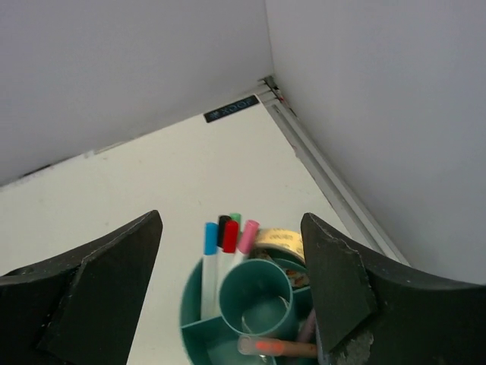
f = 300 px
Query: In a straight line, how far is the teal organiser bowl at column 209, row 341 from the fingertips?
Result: 21.0cm from the fingertips.
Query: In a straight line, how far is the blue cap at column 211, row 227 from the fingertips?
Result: 14.0cm from the fingertips.
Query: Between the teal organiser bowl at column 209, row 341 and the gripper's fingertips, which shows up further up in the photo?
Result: In the photo, the gripper's fingertips appear further up.
